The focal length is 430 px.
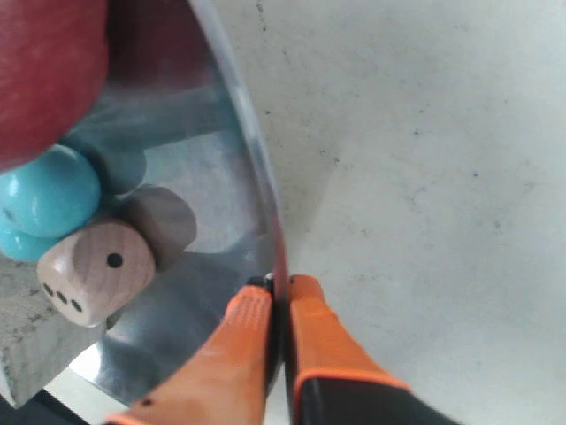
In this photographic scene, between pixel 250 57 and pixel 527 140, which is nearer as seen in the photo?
pixel 527 140

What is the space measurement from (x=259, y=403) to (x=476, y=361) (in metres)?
0.144

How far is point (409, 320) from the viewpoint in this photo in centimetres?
18.7

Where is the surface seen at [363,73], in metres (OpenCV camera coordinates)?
(0.032, -0.048, 0.171)

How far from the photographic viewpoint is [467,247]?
0.169 m

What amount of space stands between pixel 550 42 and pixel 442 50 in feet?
0.109

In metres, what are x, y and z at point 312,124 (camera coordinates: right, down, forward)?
(0.013, -0.030, 0.185)

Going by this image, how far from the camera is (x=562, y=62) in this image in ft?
0.469

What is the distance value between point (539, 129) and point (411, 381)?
116 millimetres

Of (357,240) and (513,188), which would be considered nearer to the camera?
(513,188)

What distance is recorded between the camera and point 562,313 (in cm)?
16.0

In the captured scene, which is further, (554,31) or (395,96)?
(395,96)

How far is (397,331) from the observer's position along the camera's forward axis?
0.191 m

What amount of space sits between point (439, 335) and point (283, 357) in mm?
100

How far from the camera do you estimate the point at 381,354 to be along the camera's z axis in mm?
196

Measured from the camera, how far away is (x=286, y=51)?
183 millimetres

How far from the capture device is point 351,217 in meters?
0.188
